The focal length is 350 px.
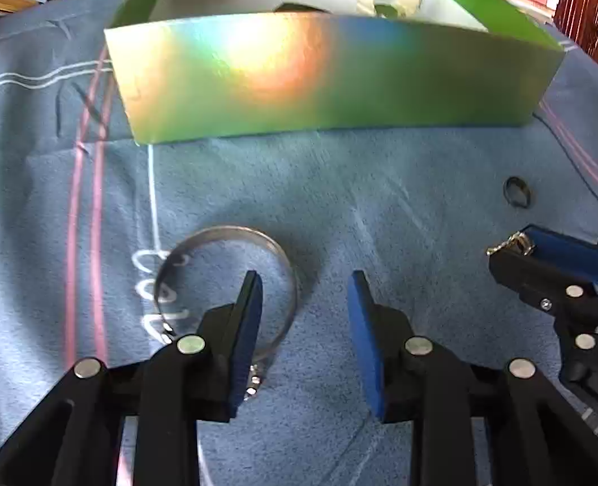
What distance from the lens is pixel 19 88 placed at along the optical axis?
0.191m

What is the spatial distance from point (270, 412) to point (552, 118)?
30.6 cm

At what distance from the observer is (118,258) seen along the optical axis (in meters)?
0.144

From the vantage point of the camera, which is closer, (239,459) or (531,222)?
(239,459)

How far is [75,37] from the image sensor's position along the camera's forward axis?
0.773 feet

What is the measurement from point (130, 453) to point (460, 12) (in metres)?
0.396

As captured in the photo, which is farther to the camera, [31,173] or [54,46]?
[54,46]

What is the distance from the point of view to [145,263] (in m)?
0.145

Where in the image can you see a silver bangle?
(213, 236)

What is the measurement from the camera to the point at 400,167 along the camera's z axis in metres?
0.185

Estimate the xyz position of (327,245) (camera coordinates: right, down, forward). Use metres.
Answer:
(0.013, 0.001, 0.158)

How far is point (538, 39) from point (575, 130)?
104 mm

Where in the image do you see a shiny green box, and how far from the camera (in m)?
(331, 82), 0.161 m

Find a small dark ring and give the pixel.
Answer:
[517, 192]

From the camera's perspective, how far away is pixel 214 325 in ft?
0.308

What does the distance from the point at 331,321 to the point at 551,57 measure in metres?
0.214

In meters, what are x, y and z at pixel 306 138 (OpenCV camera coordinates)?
(0.004, -0.058, 0.189)

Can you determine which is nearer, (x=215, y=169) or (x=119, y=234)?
(x=119, y=234)

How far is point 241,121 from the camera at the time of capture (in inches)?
6.89

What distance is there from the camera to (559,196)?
187 millimetres
